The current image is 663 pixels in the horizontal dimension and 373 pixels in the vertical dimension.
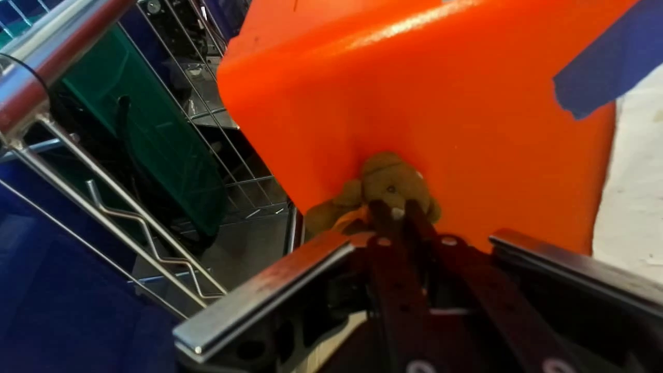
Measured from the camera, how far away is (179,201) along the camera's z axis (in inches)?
18.25

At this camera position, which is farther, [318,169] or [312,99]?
[318,169]

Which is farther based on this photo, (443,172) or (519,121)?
(443,172)

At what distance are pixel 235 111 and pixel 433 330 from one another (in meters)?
0.111

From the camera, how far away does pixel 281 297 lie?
99 mm

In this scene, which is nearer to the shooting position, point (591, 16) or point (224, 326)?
point (224, 326)

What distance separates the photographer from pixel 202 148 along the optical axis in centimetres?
56.5

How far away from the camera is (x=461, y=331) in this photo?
0.090 m

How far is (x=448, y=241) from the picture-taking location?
13.0 cm

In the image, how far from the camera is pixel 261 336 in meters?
0.087

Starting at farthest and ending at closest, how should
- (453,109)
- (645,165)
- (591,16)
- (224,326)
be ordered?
(645,165) → (453,109) → (591,16) → (224,326)

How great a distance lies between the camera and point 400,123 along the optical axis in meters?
0.156

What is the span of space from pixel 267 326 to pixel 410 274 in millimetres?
40

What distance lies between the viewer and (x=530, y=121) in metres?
0.155

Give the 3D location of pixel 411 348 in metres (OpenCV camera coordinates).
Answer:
(0.015, 0.031, 0.073)

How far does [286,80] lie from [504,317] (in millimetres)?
106

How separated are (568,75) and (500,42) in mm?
31

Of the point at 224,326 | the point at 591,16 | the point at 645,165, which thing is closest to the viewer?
the point at 224,326

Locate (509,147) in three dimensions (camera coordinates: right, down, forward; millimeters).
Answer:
(77, -18, 166)

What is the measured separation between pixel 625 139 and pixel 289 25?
149 mm

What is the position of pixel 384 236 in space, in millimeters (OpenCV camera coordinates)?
(19, 17, 136)

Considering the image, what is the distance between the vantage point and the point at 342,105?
0.150 meters

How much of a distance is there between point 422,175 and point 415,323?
0.105m
